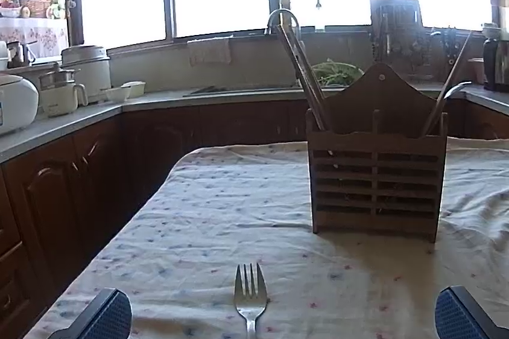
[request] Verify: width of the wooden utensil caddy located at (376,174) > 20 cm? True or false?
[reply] false
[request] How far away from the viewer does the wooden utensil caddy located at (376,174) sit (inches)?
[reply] about 15.0 in
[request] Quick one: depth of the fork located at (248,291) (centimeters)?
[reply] about 31.7 cm
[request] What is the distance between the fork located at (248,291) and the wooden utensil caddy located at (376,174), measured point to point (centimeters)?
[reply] about 17.7 cm
